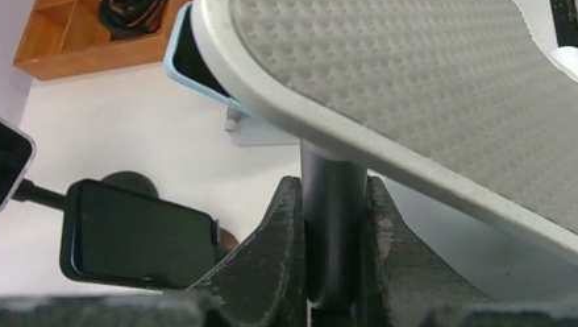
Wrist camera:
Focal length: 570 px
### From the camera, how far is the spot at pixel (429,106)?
6.9 cm.

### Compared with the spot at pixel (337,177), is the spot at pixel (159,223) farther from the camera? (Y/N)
Y.

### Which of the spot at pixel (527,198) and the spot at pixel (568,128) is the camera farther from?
The spot at pixel (568,128).

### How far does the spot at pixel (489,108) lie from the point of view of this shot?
7.8 cm.

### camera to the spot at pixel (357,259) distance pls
9.2 cm.

